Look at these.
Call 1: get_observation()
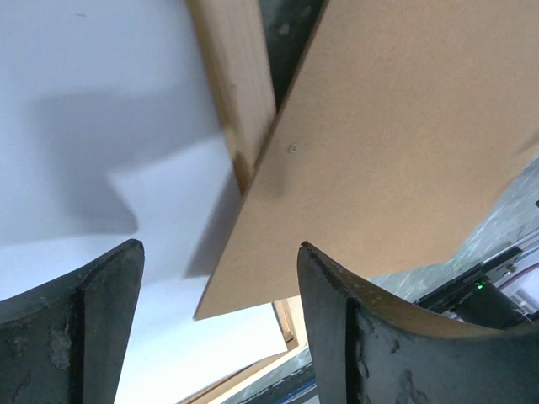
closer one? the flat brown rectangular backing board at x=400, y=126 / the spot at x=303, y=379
flat brown rectangular backing board at x=400, y=126
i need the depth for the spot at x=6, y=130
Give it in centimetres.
11
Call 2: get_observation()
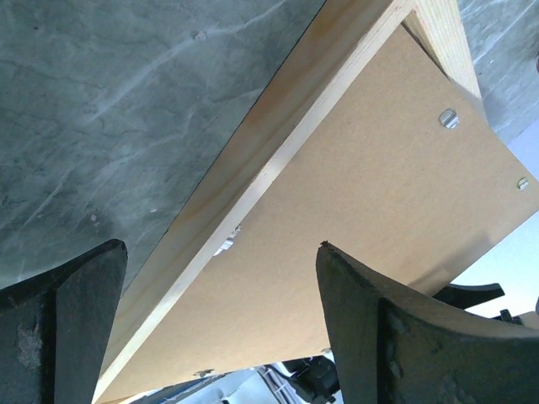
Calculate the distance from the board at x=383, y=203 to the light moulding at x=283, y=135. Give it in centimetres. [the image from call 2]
15
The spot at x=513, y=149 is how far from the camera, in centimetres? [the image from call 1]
31
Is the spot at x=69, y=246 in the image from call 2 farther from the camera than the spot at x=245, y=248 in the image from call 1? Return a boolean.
False
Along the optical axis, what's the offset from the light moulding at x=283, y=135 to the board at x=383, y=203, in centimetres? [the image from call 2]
13
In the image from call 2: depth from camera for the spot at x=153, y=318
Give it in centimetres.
18
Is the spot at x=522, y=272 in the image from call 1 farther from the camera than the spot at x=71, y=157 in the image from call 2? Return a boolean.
True
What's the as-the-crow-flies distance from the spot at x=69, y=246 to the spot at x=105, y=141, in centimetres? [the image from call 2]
5
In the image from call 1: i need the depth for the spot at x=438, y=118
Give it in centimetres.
21
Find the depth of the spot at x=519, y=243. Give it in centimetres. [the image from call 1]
55
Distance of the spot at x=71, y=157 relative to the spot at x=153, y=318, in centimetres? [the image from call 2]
11
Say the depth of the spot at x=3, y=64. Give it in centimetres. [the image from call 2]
7
